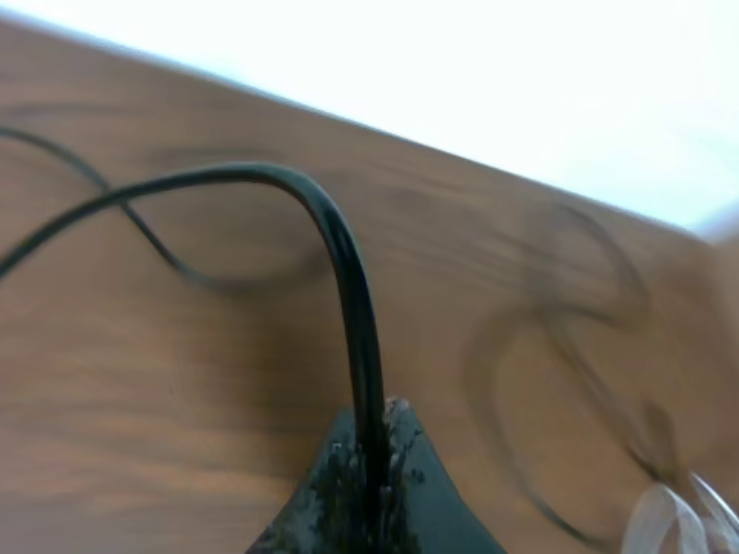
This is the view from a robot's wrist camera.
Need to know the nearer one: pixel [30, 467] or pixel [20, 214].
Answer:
pixel [30, 467]
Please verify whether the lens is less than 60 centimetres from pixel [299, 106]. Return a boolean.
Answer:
true
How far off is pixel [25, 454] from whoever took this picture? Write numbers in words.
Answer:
twenty-eight centimetres
